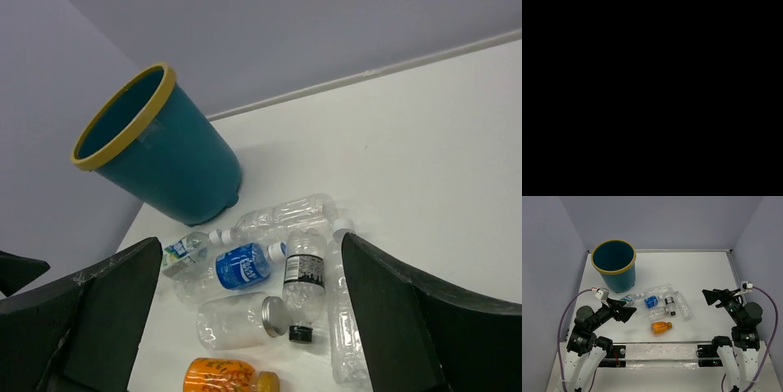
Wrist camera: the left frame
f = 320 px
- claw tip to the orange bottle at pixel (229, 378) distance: 330 millimeters
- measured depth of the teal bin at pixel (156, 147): 535 millimeters
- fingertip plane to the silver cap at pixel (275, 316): 73 millimeters
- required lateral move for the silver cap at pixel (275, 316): right
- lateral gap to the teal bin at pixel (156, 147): left by 170 millimeters
